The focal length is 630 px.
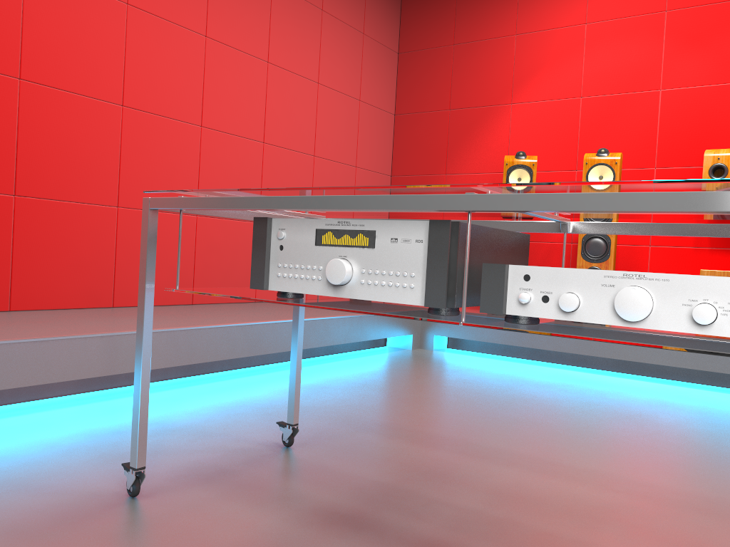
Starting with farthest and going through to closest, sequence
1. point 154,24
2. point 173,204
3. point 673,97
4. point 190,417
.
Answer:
point 673,97, point 154,24, point 190,417, point 173,204

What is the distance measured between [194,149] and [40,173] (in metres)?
0.89

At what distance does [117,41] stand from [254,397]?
189cm

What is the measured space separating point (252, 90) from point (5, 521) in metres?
3.04

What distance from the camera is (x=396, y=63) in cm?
515

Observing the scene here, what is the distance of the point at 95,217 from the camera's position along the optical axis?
3039mm

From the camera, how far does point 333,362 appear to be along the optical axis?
3.40 metres

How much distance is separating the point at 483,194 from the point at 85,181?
8.38 feet

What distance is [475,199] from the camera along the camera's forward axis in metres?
0.95

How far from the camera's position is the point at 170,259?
341 cm

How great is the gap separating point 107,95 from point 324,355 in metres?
1.76

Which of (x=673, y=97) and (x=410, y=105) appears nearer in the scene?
(x=673, y=97)

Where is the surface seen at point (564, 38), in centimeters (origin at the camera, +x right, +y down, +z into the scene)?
(138, -163, 439)

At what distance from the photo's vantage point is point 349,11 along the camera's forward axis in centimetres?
459

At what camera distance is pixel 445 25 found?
492cm

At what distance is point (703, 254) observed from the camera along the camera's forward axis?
389 cm

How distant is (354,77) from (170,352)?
115 inches

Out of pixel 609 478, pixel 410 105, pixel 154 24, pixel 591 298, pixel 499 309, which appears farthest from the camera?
pixel 410 105

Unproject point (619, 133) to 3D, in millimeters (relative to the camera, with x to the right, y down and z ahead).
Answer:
(1684, -926, 4177)

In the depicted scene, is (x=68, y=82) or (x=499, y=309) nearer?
(x=499, y=309)

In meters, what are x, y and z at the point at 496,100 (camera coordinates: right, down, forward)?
(0.97, -1.28, 4.67)

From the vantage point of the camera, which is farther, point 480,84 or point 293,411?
point 480,84

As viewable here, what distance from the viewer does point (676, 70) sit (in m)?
3.99
